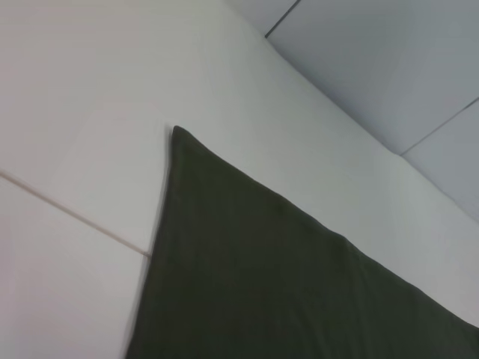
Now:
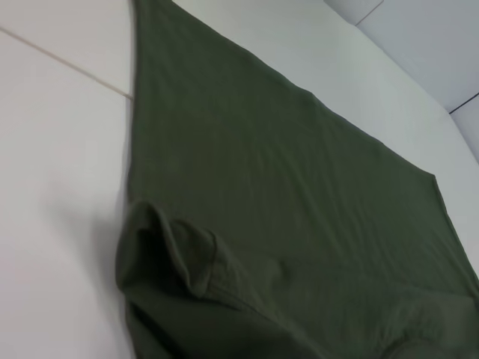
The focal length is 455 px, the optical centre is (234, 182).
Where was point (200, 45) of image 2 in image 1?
[231, 192]
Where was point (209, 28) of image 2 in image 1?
[243, 173]
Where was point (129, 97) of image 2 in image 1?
[147, 255]
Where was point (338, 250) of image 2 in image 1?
out of view
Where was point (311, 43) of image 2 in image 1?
[350, 179]
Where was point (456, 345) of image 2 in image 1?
out of view
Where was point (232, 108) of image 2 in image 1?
[254, 260]
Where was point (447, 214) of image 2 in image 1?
out of view
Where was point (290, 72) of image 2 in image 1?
[324, 213]
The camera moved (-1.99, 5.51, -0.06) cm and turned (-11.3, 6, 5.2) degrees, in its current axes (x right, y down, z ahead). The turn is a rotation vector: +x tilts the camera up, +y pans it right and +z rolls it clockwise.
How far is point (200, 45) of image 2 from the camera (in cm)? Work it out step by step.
Same point in image 1: (231, 192)
Lens distortion: small
Corrected for the turn = (231, 192) rotated by (11.3, -6, -5.2) degrees = (179, 104)
Shift in y = 104 - 45 = 59 px
Pixels from centre = 104 - 182 = -78 px
Depth = (focal length * move down - pixels from centre * move ahead) / shift = (455 * 5.51 - (-78) * (-0.06)) / 59 = (2507.05 - 4.68) / 59 = 2502.37 / 59 = 42.4 cm
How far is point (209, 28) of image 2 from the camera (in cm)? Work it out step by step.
Same point in image 1: (243, 173)
Lens distortion: small
Corrected for the turn = (243, 173) rotated by (11.3, -6, -5.2) degrees = (190, 83)
Shift in y = 83 - 28 = 55 px
Pixels from centre = 83 - 182 = -99 px
Depth = (focal length * move down - pixels from centre * move ahead) / shift = (455 * 5.51 - (-99) * (-0.06)) / 55 = (2507.05 - 5.94) / 55 = 2501.11 / 55 = 45.5 cm
